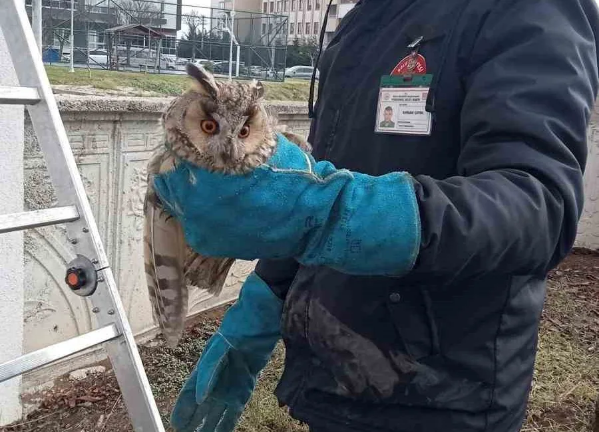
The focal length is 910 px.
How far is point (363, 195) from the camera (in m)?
0.990
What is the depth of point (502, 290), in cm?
114.5
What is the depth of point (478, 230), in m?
0.950
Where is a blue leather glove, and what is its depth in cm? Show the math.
Pixel: (297, 213)
Opposite edges: (160, 197), (419, 228)
Apparent span = sqrt((419 - 160)^2 + (228 - 197)^2) = 261 px
Physical span: about 29.0 cm
Depth = focal length * physical span / apparent span = 910 * 29.0 / 261 = 101.1 cm
